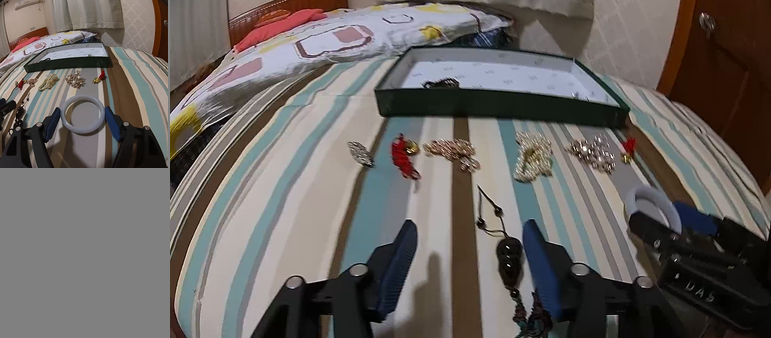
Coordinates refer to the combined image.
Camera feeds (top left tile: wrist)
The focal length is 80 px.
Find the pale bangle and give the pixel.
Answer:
(82, 114)

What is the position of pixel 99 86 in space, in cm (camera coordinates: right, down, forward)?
(3.4, 0.6, 17.1)

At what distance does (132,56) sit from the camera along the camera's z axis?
0.29 m

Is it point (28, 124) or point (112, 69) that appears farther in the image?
point (112, 69)

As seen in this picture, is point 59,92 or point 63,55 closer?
point 59,92

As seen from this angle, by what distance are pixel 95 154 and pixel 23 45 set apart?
2.41m

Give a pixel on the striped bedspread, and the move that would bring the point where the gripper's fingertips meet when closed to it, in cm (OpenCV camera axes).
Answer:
(136, 90), offset (11.9, -3.1, 2.2)

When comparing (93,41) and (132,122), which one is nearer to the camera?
(132,122)

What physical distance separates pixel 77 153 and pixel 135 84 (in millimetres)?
184

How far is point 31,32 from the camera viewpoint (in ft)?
5.72

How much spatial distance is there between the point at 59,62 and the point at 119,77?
0.593ft

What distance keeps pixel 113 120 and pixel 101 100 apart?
6.4cm

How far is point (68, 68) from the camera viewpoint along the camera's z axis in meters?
0.25

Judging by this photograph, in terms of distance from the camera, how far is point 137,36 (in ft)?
1.80

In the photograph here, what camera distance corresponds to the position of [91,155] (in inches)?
2.83

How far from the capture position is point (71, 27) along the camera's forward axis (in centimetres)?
112.9

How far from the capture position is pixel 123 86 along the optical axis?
0.16m

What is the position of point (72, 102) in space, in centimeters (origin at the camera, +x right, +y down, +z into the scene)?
(-1.9, 3.1, 13.1)

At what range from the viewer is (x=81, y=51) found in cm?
35.7
